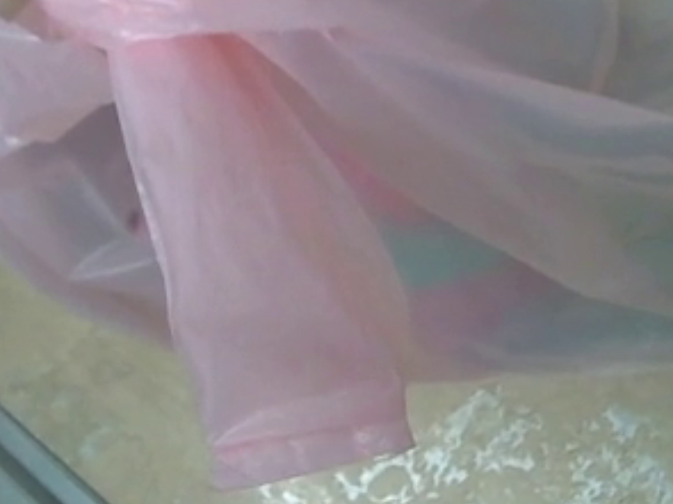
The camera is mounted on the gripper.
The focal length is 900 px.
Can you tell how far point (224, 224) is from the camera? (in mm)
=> 145mm
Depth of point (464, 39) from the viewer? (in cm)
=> 15.5cm
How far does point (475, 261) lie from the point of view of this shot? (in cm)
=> 18.9cm
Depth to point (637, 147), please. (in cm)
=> 16.0cm
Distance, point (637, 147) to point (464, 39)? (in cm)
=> 3.7cm
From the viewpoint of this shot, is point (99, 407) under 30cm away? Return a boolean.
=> false
